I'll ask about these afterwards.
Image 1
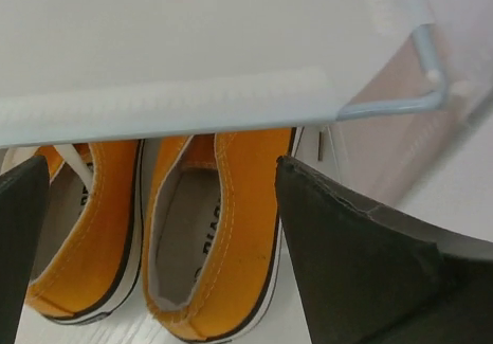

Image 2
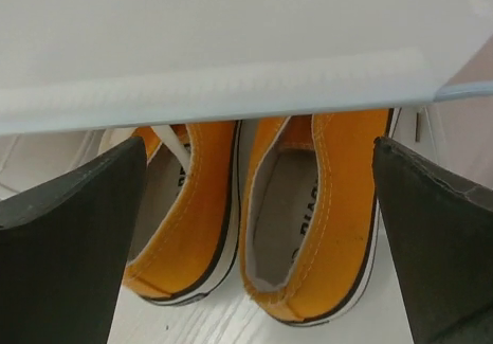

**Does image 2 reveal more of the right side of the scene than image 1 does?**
No

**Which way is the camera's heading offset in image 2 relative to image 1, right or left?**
Left

